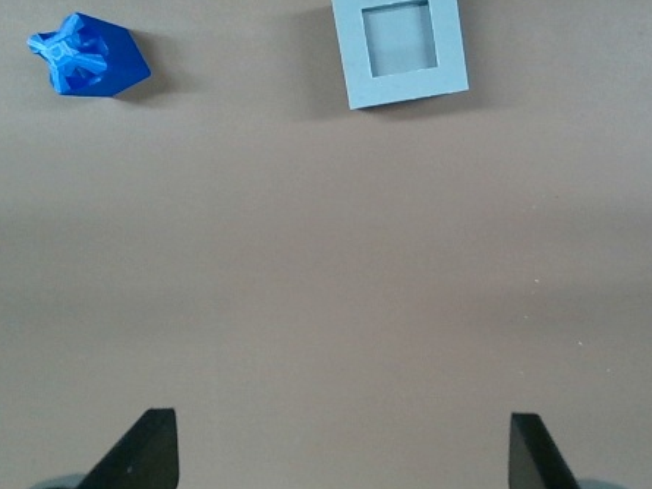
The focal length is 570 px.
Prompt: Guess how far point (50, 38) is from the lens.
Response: about 41.5 cm

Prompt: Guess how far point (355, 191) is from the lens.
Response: about 50.9 cm

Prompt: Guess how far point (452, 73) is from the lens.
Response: about 40.1 cm

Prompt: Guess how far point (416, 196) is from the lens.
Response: about 50.6 cm

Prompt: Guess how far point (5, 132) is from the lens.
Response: about 52.4 cm

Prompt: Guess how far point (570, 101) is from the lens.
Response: about 47.4 cm

